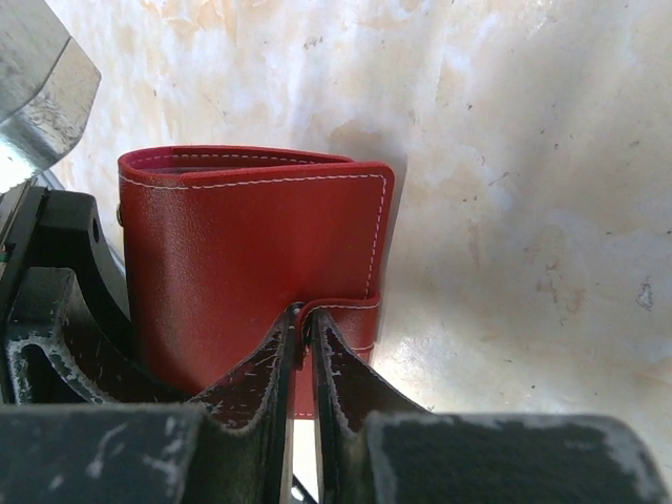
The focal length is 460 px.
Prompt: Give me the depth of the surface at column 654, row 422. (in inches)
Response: 4.0

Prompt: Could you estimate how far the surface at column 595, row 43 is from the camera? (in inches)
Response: 3.5

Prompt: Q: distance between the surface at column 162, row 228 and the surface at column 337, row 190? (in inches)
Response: 1.9

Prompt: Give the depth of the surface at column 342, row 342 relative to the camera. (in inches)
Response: 4.4

